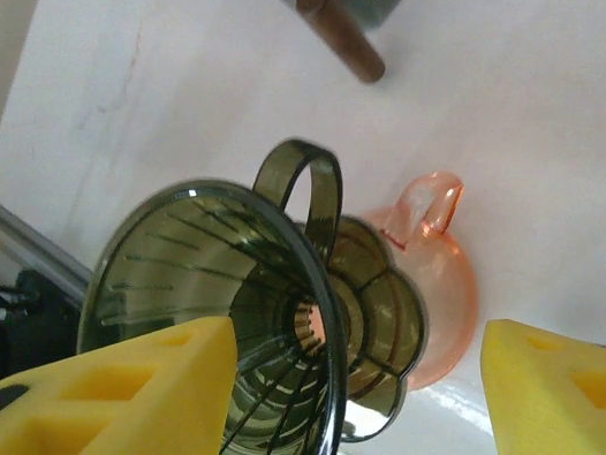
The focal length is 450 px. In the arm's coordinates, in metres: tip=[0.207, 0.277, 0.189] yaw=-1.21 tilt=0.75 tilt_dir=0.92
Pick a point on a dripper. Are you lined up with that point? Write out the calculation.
Dripper: at (428, 253)
Where the gripper would land, going straight down: (499, 283)
Offset right in the picture ~ -0.038 m
Offset up in the picture ~ 0.015 m
Picture right, in the arm's axes = (cos(yaw), sin(yaw)) = (cos(-1.21), sin(-1.21)) = (0.353, -0.936)
Picture up, in the arm's axes = (-sin(yaw), cos(yaw)) = (0.936, 0.353)
Move = offset right * picture right + offset up * picture up = -0.038 * (0.353, -0.936) + 0.015 * (0.936, 0.353) = (0.001, 0.041) m
Target = tip + move = (0.207, 0.277) + (0.001, 0.041) = (0.208, 0.318) m
Distance to move = sqrt(0.001**2 + 0.041**2) = 0.041 m
Lined up (within 0.02 m)? 0.041 >= 0.02, so no
